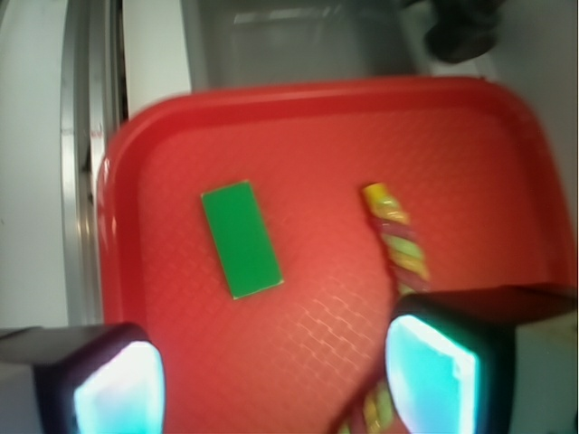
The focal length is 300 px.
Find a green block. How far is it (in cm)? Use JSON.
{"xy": [250, 264], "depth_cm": 15.7}
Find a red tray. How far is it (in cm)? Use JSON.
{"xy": [274, 361], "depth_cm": 16.1}
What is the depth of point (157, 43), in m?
0.20
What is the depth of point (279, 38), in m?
0.21
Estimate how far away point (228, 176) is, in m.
0.18
